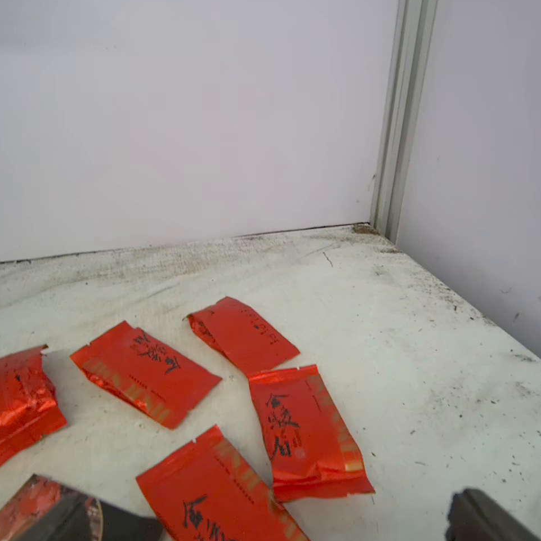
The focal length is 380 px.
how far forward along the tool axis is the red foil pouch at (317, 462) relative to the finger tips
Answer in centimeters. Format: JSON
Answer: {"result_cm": 9.1}
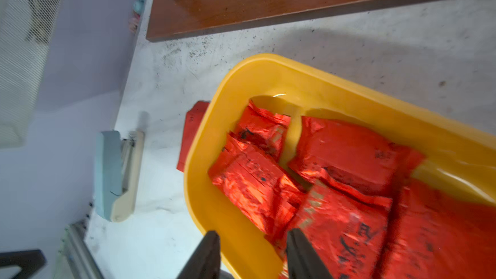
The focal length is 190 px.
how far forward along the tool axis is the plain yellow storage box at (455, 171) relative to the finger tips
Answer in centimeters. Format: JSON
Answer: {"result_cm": 5.0}
